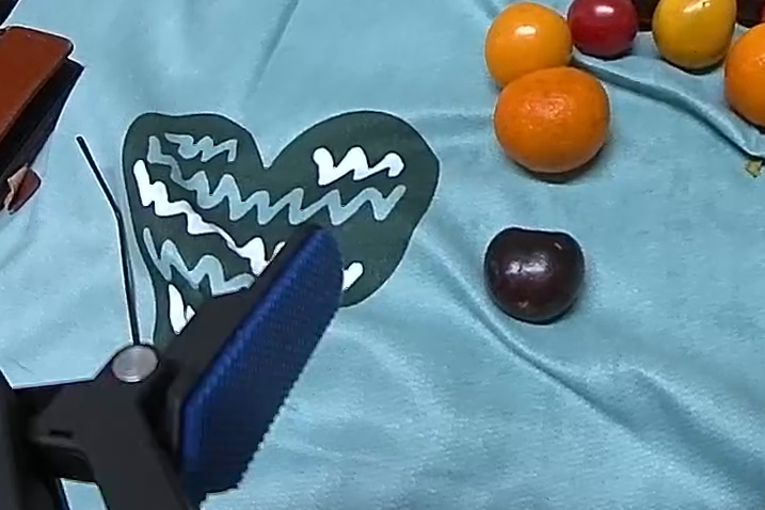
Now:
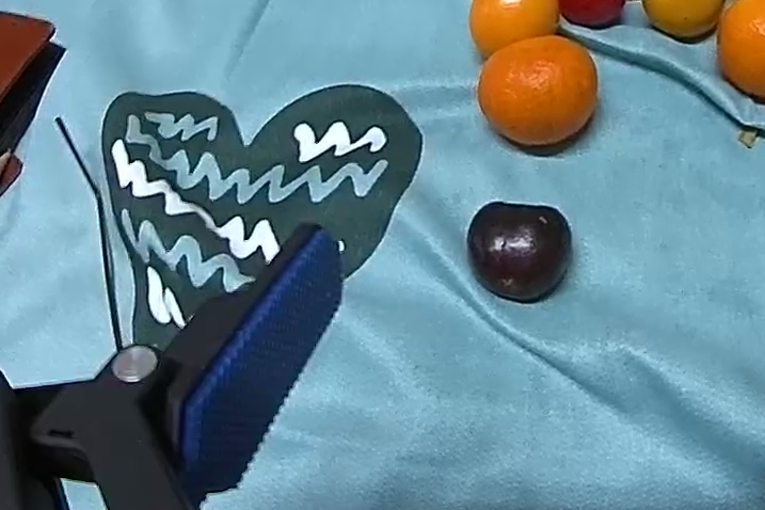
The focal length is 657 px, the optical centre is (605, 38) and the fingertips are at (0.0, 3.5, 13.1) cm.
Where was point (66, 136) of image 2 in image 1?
[87, 154]
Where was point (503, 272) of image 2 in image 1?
[518, 295]
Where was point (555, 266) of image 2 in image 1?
[568, 290]
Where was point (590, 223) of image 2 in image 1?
[600, 249]
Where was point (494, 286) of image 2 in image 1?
[510, 308]
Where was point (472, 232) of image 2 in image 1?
[488, 256]
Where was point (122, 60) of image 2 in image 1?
[141, 80]
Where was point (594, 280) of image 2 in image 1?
[605, 303]
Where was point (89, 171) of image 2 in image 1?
[109, 189]
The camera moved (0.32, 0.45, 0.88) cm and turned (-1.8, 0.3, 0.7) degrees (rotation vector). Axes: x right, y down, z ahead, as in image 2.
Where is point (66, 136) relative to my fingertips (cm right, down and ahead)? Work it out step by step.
Same point in image 1: (87, 154)
Lens distortion: too large to triangulate
Depth by eye ≈ 20.0 cm
Right of the camera ≈ -22.2 cm
Down from the camera ≈ 4.0 cm
From the fingertips = (right, down, depth) - fingertips = (-22.2, 4.0, 20.0) - (0.0, 3.5, 13.1) = (-22.2, 0.5, 6.9) cm
Between the fingers? no
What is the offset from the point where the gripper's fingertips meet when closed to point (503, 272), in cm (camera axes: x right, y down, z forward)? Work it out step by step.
Same point in image 1: (518, 295)
Lens distortion: large, but it has little effect on this depth
Corrected for the turn = (518, 295) rotated by (1.8, -0.3, -0.7) degrees = (519, 273)
Parallax in x = 519 - 503 = 16 px
Pixels from centre = 519 - 605 = -86 px
Depth = (focal length * move right - pixels from centre * move ahead) / parallax = (657 * 0.32 - (-86) * 0.88) / 16 = (210.24 - (-75.68)) / 16 = 285.92 / 16 = 17.9 cm
Right of the camera ≈ -3.0 cm
Down from the camera ≈ 6.7 cm
From the fingertips = (right, down, depth) - fingertips = (-3.0, 6.7, 17.9) - (0.0, 3.5, 13.1) = (-3.0, 3.2, 4.8) cm
Between the fingers? no
